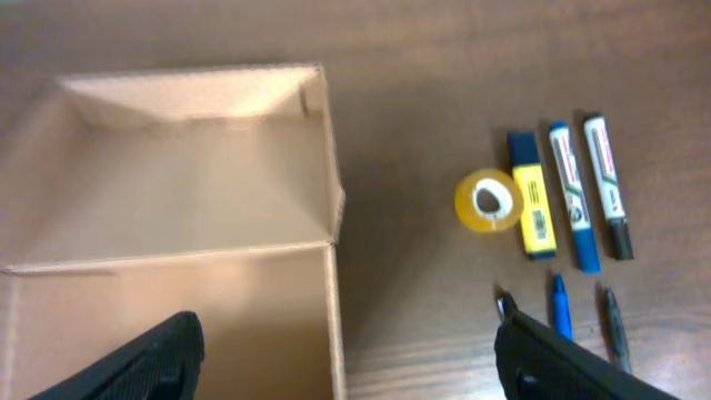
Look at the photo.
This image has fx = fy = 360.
In a frame centered on the black pen seen at (618,338) with image x pointing right, is the x coordinate of the yellow tape roll seen at (492,181) positive or negative?

negative

Which way, left or right, should you tell someone standing in front of the camera and facing it to turn so the black pen seen at (618,338) is straight ahead?

left

Which direction in the picture, right or left, would the dark blue cap seen at (583,238) travel if it were pushed directly away from the gripper?

right

